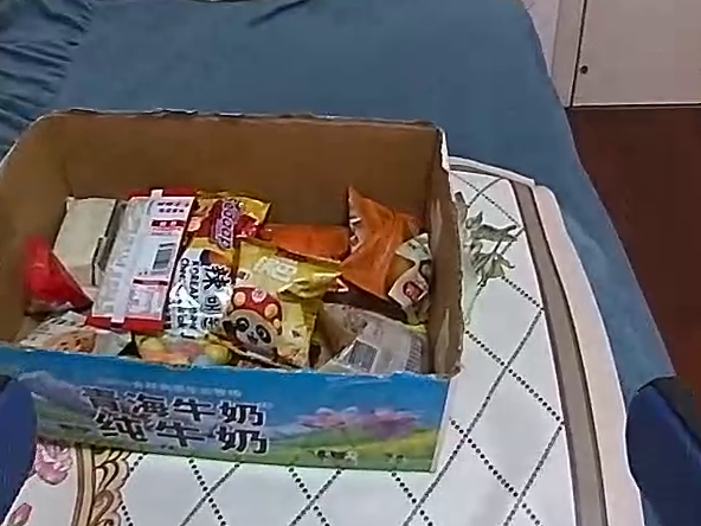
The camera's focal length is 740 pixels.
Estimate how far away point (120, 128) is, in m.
0.63
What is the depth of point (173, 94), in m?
1.48
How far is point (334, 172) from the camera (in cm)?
64.6
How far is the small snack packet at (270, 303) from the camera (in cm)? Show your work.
Physical size ≈ 6.1 cm
Endpoints: (232, 292), (315, 317)
Size in pixels = √((315 − 232)² + (317 − 292)²) = 87 px
Distance from the camera = focal length × physical size / size in pixels = 740 × 6.1 / 87 = 51.9 cm
